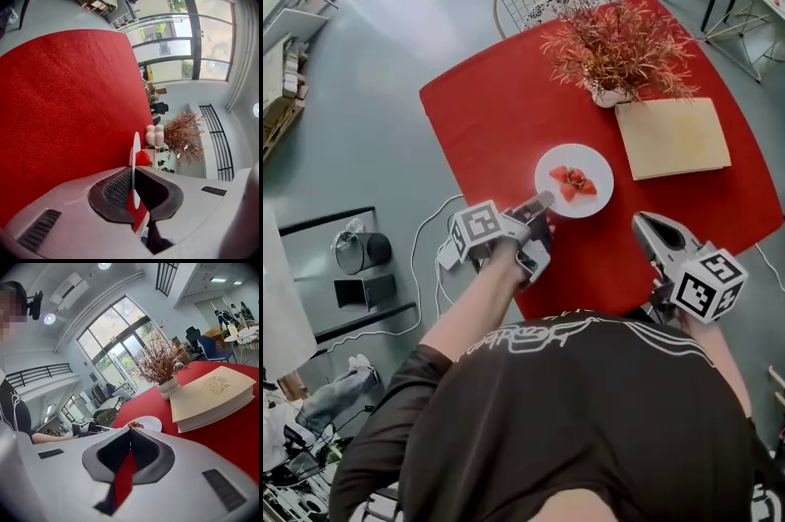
Between point (182,432) and point (128,345), the one that lies farther from the camera is point (128,345).
In the comparison between point (100,436) and the plate at (148,423), the closer to the camera is point (100,436).
Measured from the camera, point (117,353) is 11 feet away.
Of point (107,351) and point (113,417), the one in front from the camera's view is point (113,417).
The estimated depth of point (90,356) from the camera is 11 feet.
Taking depth into account, point (113,417) and the plate at (148,423) are 9 feet apart.
Point (182,432) lies at a distance from point (107,351) of about 13 feet.
